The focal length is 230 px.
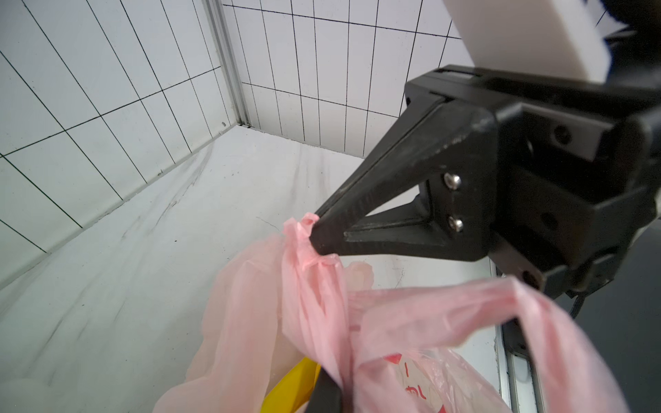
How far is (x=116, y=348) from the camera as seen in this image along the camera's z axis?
29.2cm

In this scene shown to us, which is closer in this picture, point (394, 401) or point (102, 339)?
point (394, 401)

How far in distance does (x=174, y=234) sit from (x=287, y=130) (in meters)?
0.431

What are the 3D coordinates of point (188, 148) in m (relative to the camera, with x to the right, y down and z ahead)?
(-0.395, -0.144, 0.598)

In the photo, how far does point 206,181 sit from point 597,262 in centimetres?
57.5

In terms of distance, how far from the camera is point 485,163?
0.269 feet

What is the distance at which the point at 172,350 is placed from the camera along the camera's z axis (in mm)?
294

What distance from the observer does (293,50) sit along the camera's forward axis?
22.30 inches

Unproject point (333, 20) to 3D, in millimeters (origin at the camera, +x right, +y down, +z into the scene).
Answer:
(-17, -378, 498)

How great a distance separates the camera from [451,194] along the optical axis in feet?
0.300

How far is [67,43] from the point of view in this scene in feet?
1.198

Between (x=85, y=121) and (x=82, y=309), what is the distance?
0.303 metres

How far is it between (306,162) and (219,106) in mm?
322

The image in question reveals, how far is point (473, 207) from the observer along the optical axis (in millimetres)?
93

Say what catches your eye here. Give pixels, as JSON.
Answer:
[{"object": "banana", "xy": [289, 389]}]

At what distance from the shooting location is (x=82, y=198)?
0.429 m

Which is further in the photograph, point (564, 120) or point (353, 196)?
point (353, 196)

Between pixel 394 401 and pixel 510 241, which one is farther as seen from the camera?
pixel 510 241
